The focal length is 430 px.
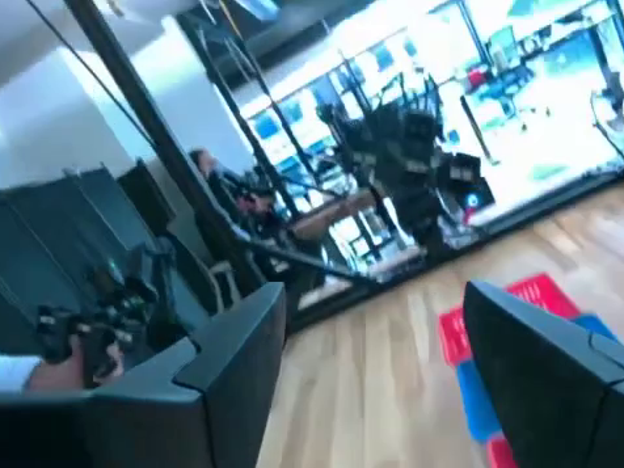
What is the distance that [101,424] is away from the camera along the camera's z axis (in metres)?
0.039

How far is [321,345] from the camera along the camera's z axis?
79.0 cm

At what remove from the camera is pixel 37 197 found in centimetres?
267.7

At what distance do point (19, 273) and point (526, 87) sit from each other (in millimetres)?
4348

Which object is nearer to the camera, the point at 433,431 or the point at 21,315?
the point at 433,431

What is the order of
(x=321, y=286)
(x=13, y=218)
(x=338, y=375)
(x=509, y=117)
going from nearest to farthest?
(x=338, y=375)
(x=321, y=286)
(x=13, y=218)
(x=509, y=117)

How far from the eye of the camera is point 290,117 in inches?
166.76

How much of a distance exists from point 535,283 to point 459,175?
0.189 m

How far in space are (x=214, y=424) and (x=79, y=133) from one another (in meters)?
4.074

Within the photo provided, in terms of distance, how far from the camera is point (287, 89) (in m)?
4.210

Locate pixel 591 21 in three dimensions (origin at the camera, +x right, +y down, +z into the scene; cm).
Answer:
(267.3, -203.1, 385.6)

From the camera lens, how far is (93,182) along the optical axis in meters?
3.153

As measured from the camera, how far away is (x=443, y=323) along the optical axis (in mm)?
554

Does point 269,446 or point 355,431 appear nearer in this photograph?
point 355,431

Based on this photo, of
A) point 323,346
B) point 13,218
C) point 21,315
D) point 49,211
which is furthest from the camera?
point 49,211

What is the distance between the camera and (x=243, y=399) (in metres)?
0.076

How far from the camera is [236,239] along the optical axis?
85.9 centimetres

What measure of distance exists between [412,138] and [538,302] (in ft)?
0.936

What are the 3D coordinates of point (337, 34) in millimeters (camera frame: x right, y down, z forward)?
(252, -1930, 4116)

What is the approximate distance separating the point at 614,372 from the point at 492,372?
0.033 meters

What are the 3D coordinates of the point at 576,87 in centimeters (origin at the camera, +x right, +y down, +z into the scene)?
(259.7, -144.6, 399.1)

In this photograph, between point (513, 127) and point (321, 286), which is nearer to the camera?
point (321, 286)

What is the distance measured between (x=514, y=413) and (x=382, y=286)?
30.84 inches
